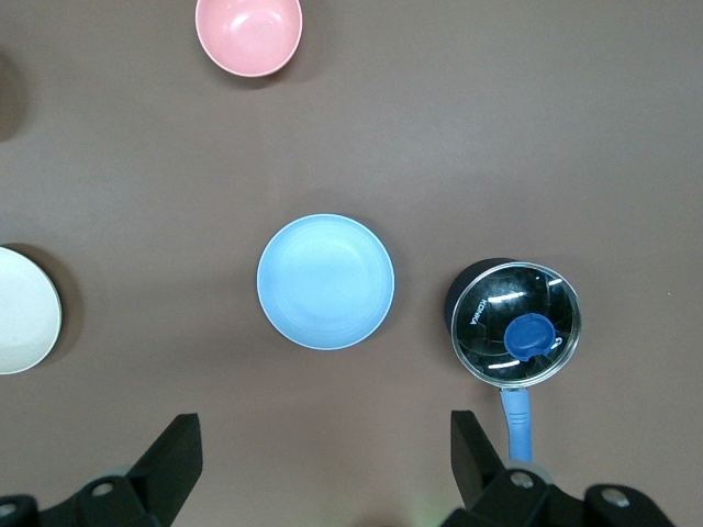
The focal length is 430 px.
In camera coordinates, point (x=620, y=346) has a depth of 25 in.
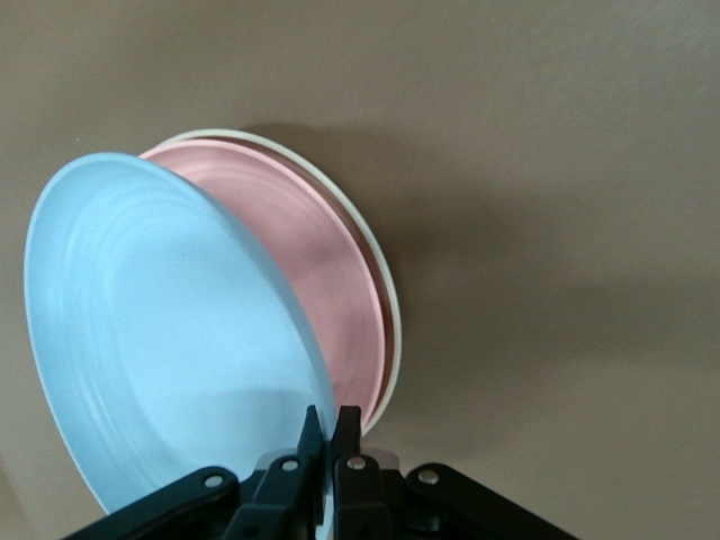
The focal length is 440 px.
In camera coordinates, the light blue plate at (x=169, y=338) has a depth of 8 in.
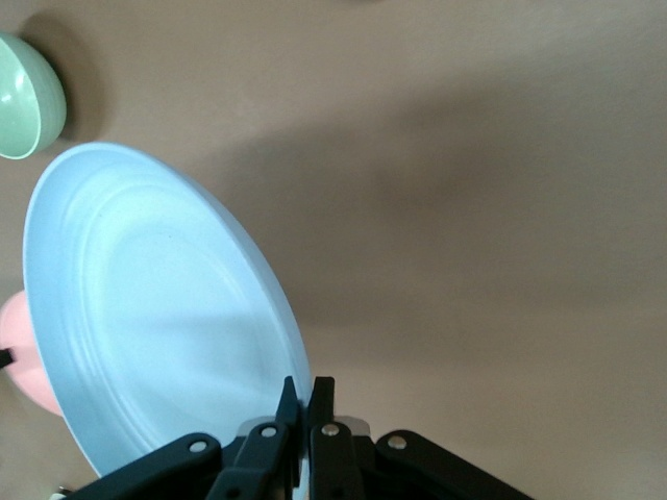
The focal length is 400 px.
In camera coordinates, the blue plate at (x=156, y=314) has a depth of 8 in.
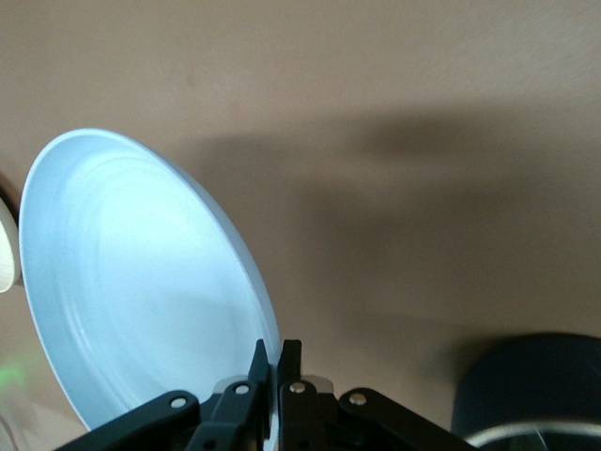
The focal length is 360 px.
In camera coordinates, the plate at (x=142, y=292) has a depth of 8 in.
